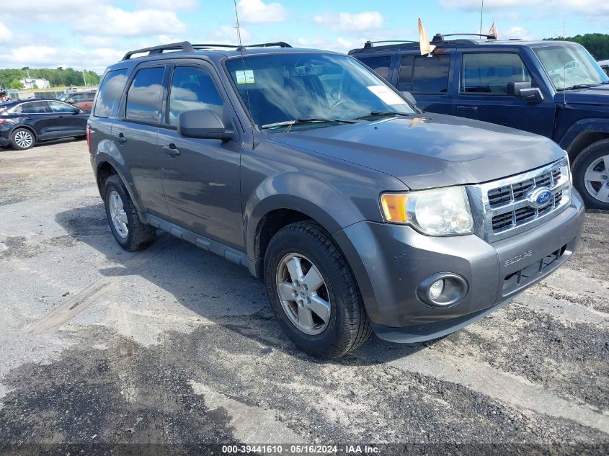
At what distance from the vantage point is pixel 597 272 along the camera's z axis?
14.6ft

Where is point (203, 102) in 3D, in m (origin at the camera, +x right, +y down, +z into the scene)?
(-0.76, -0.94, 3.96)

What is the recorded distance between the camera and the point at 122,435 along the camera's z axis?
273cm

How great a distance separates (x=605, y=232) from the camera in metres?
5.41

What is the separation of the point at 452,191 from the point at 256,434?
1.59m

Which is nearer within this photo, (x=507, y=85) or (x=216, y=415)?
(x=216, y=415)

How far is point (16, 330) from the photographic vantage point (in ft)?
13.1

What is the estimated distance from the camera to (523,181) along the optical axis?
2.96m

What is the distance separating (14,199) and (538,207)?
8310mm

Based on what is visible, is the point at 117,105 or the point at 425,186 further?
the point at 117,105

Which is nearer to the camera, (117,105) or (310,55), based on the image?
(310,55)

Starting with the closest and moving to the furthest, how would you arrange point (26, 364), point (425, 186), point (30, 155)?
point (425, 186)
point (26, 364)
point (30, 155)

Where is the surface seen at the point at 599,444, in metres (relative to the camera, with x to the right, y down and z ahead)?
(1.37, 1.01, 2.46)

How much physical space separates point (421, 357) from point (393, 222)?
1.09 meters

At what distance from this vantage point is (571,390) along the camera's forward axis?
9.42 feet

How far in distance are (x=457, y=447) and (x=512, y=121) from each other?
16.3 feet

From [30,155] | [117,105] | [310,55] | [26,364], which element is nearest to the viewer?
[26,364]

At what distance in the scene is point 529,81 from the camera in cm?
636

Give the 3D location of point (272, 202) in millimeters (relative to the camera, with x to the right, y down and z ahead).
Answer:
(-200, -160, 3270)

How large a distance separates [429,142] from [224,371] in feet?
6.14

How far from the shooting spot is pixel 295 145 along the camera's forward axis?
3.29m

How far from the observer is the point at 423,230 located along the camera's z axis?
267 cm

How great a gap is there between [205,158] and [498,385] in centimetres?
246
